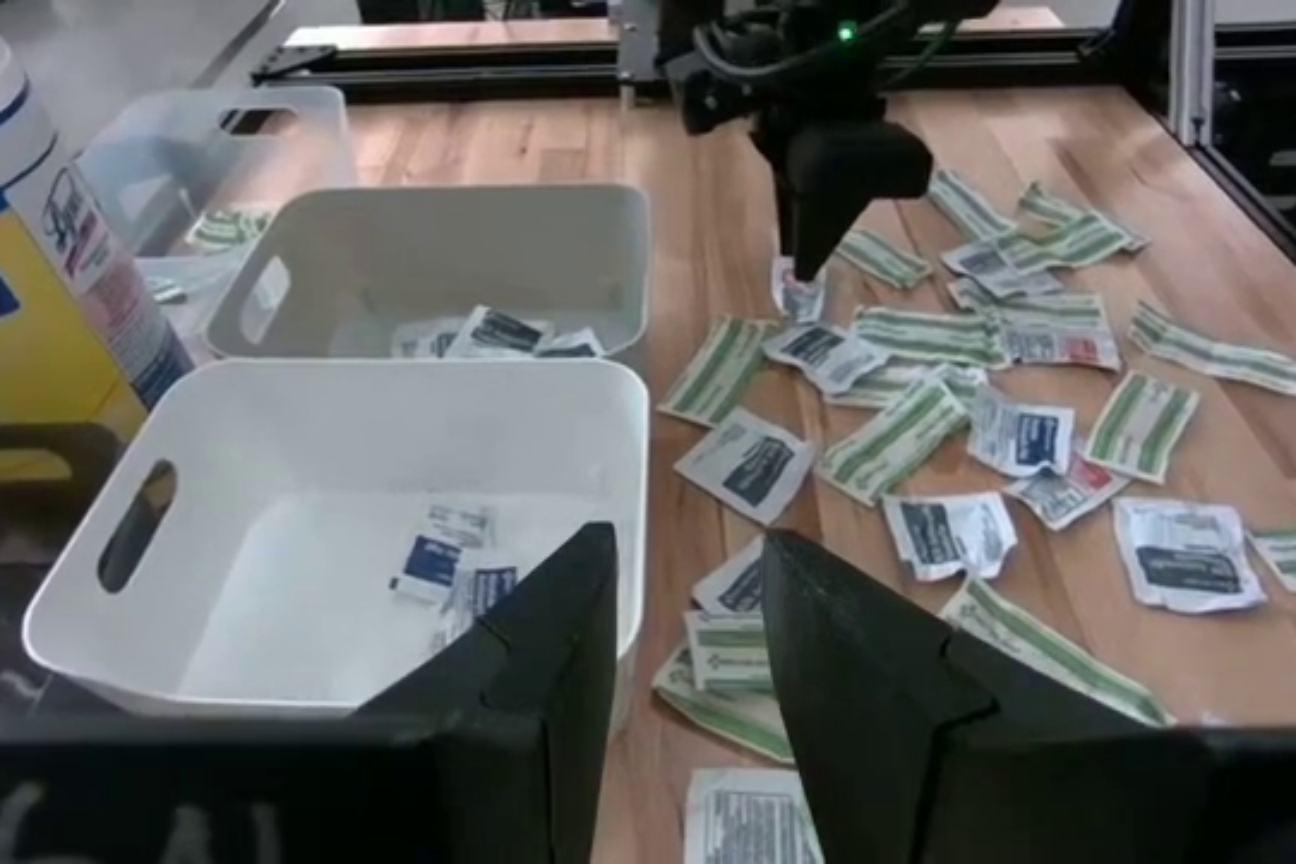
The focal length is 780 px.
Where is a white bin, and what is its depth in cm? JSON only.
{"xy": [378, 260], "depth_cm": 44.1}
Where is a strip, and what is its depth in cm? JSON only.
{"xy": [1246, 363], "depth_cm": 40.9}
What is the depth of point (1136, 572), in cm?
32.7
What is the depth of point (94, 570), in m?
0.27
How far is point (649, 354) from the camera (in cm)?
43.8
